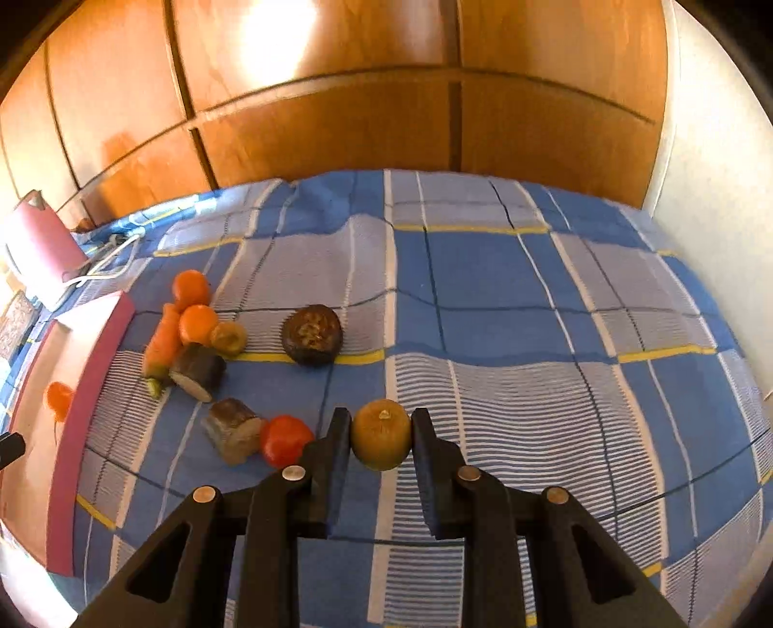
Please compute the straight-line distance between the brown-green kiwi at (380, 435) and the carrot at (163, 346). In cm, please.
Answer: 18.6
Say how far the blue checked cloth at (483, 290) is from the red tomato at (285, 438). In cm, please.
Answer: 17.7
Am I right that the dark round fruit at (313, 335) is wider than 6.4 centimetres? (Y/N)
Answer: N
